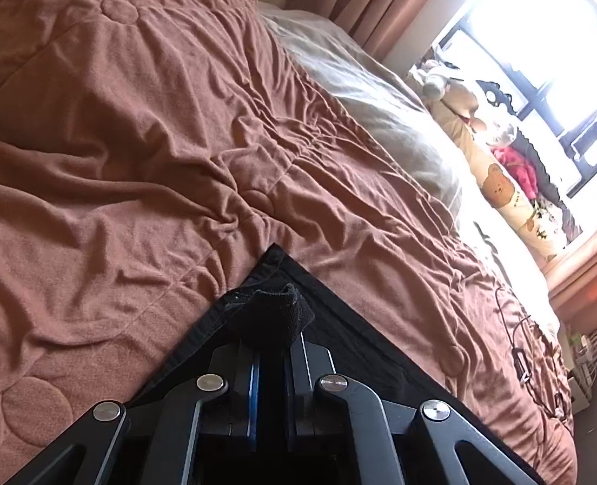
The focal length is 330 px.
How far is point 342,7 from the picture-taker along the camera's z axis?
1.112 metres

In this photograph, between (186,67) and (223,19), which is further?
(223,19)

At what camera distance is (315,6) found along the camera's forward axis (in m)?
1.128

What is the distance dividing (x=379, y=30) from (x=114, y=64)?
3.871ft

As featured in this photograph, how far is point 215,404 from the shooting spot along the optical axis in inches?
2.82

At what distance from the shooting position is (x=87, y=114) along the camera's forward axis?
0.255 m

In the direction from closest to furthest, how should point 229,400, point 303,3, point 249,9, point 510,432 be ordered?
1. point 229,400
2. point 510,432
3. point 249,9
4. point 303,3

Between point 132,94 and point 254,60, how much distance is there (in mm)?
321

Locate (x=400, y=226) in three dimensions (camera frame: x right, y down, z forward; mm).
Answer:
(186, -27, 588)

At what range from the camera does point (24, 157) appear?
0.225 meters

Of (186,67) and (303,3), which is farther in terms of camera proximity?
(303,3)

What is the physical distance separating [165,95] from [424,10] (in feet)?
4.149

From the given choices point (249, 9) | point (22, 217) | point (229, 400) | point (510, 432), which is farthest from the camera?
point (249, 9)

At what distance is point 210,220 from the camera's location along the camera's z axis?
36.7cm

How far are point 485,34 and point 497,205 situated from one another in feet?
4.037

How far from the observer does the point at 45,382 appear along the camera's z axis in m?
0.171

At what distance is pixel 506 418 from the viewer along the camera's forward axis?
0.453 metres

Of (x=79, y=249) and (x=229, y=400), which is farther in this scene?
(x=79, y=249)

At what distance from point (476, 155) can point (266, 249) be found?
127.3 centimetres

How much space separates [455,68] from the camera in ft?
4.516

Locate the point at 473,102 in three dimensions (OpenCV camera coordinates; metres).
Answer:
(0.775, -0.591, 1.215)

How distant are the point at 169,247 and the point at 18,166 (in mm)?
177

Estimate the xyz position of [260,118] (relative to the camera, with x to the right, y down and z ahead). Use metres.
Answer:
(-0.062, -0.213, 0.544)
